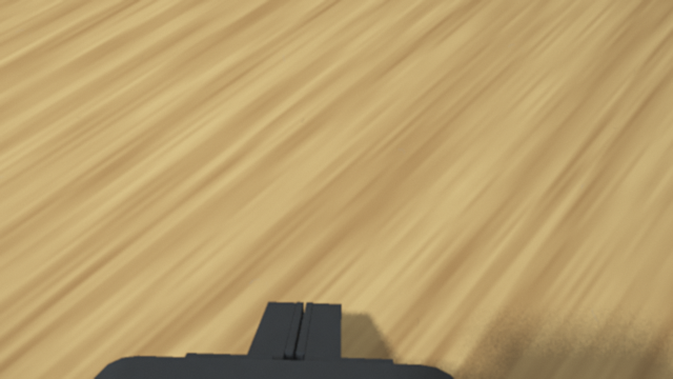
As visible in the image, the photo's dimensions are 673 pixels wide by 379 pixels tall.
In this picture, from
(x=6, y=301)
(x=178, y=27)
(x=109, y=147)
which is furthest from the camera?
(x=178, y=27)

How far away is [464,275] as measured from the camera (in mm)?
161

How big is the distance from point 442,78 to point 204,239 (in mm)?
129

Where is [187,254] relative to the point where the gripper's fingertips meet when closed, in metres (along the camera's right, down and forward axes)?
(-0.046, -0.019, 0.027)

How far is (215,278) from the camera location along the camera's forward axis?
156mm

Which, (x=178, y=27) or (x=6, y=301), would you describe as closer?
(x=6, y=301)

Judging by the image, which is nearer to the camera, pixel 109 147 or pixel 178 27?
pixel 109 147

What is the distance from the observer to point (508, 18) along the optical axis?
222 mm

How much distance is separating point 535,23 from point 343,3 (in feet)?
0.33

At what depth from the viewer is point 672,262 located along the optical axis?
0.550ft

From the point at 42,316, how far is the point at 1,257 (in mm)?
29

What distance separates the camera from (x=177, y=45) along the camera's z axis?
20.3cm

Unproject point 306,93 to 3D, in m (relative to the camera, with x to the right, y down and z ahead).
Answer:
(-0.014, -0.044, 0.195)

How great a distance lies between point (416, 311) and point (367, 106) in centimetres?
9.1

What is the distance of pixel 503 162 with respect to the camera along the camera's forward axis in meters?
0.18

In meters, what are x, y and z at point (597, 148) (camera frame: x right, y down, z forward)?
(0.115, -0.018, 0.189)

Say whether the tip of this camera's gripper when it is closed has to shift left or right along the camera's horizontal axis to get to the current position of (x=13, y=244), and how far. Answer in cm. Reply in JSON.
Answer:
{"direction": "left", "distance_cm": 10.9}

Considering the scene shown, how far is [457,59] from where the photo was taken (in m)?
0.21

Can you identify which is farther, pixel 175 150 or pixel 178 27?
pixel 178 27

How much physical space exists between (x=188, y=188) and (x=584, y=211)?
0.16 m

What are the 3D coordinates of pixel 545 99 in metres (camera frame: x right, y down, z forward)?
(0.097, -0.042, 0.200)

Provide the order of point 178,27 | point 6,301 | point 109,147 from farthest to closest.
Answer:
point 178,27, point 109,147, point 6,301

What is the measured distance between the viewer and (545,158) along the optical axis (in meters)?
0.19

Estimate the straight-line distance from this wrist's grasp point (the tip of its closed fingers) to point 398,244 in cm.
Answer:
5.2

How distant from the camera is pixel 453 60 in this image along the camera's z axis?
20.8cm

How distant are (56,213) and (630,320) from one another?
0.22 m
